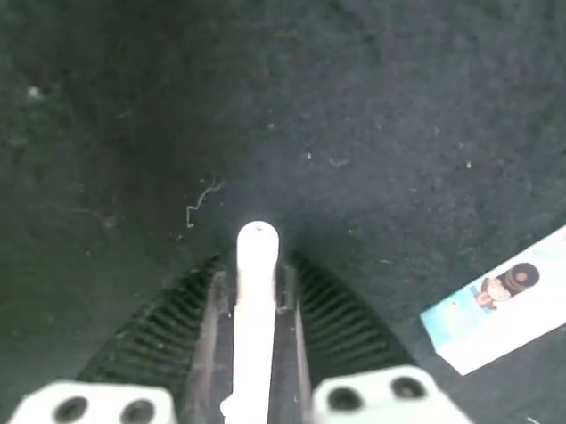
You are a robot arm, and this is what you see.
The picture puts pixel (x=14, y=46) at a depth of 9.6 centimeters.
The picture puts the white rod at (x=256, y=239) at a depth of 11.6 centimeters.
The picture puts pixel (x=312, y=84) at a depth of 9.9 centimeters.
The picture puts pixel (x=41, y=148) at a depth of 10.7 centimeters.
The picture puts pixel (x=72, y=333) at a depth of 13.6 centimeters.
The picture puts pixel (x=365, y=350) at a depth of 9.0 centimeters.
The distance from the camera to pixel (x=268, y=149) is 10.7 centimeters.
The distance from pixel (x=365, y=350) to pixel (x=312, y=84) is 6.4 centimeters.
